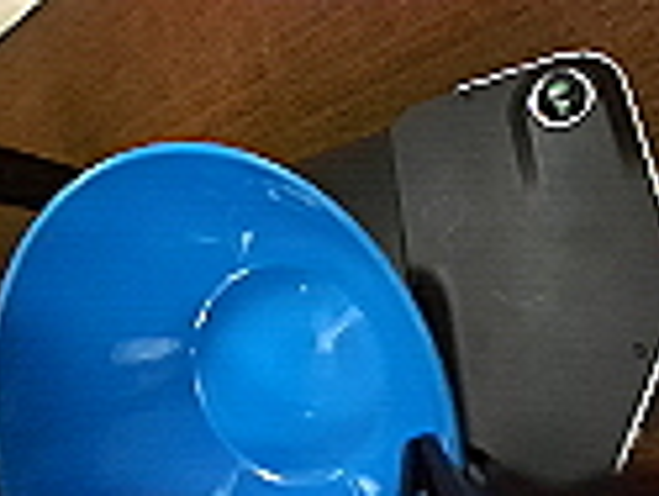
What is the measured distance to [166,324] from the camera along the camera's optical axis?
7.83 inches

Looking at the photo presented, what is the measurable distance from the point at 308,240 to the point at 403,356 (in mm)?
53

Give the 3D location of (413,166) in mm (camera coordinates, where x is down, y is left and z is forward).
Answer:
(-87, -90, 498)

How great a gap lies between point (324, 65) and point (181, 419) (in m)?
0.73

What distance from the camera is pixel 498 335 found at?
410mm

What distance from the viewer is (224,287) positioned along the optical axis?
0.665 feet

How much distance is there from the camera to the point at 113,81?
105.7cm

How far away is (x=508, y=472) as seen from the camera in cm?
40.0

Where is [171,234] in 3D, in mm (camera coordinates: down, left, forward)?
(-5, 58, 183)

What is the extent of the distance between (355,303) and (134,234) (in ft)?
0.28

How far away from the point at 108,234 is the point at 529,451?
35.7 centimetres

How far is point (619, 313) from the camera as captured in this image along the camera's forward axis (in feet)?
1.19

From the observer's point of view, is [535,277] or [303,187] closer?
[303,187]

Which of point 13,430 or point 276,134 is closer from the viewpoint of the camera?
point 13,430

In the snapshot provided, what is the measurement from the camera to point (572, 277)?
0.39 meters

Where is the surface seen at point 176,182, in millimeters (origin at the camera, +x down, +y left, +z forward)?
(-22, 51, 165)

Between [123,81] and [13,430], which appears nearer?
[13,430]

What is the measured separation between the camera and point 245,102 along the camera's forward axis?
890mm

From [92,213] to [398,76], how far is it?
24.92 inches

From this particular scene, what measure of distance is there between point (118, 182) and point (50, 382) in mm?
79

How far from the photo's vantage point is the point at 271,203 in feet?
0.54

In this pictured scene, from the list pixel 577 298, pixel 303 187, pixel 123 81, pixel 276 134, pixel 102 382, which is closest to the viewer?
pixel 303 187

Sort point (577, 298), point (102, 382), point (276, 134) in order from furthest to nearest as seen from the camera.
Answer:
1. point (276, 134)
2. point (577, 298)
3. point (102, 382)
